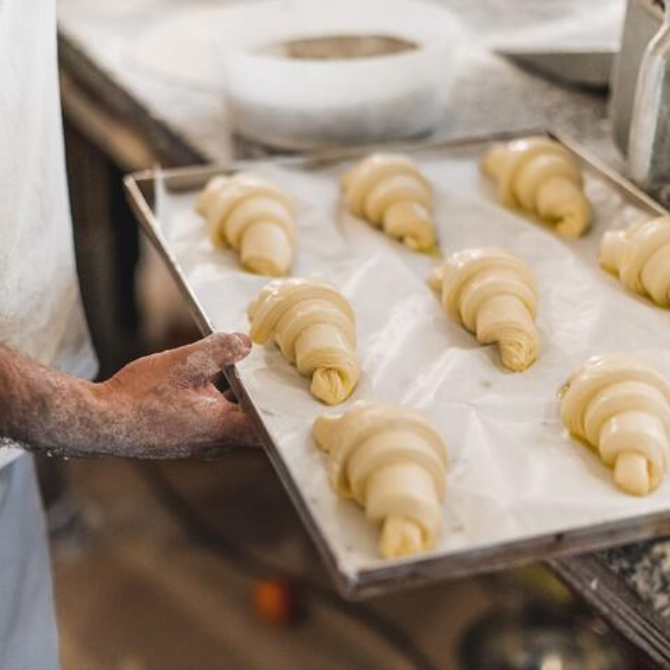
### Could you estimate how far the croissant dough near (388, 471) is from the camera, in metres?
1.319 metres, roughly.

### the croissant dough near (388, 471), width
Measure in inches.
That'd be about 3.4 inches.

